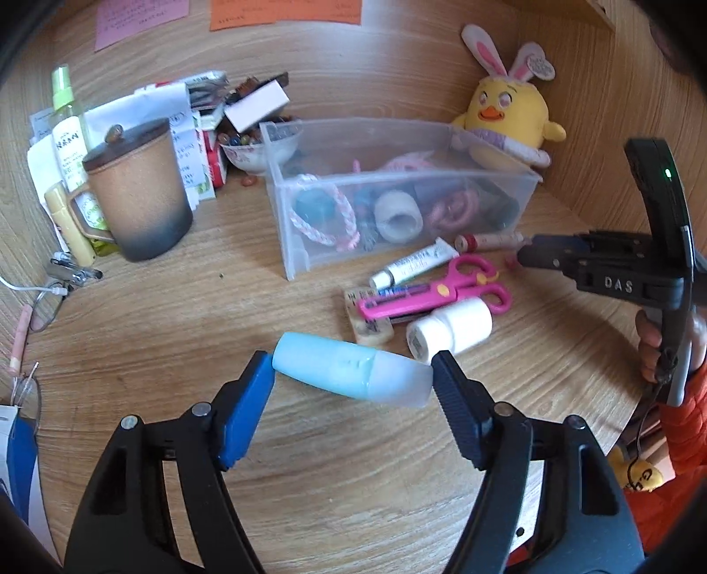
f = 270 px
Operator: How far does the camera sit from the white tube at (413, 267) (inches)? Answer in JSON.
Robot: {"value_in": 7.7}
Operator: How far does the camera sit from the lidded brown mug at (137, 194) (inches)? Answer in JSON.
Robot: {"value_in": 6.1}
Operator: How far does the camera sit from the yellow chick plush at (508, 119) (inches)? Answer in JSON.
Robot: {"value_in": 11.7}
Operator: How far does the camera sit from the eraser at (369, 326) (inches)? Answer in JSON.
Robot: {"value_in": 6.3}
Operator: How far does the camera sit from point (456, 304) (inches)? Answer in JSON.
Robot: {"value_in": 6.2}
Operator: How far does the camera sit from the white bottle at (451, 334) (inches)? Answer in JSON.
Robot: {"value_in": 5.7}
